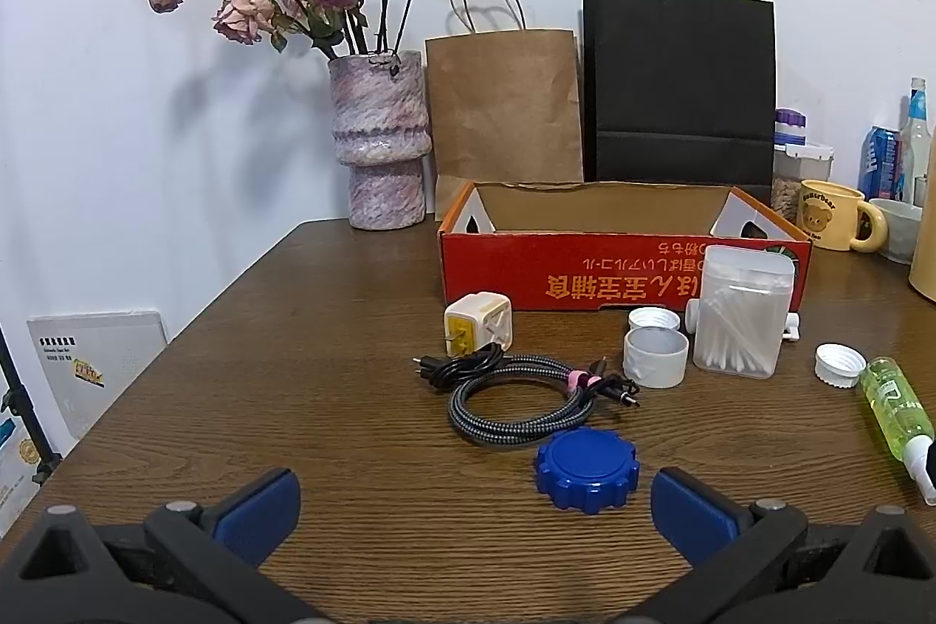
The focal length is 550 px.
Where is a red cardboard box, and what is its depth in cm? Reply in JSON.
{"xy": [584, 244], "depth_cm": 43.8}
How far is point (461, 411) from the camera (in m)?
0.32
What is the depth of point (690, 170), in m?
0.67
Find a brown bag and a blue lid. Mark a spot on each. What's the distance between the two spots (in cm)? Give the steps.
Brown bag: at (502, 91), depth ≈ 69.2 cm
Blue lid: at (588, 468), depth ≈ 26.6 cm
Difference in the image plane ≈ 39.6 cm
Depth difference = 69.2 - 26.6 = 42.6 cm
Distance = √(difference in the image plane² + depth difference²) = √(39.6² + 42.6²) = 58.2 cm
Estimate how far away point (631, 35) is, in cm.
60.6
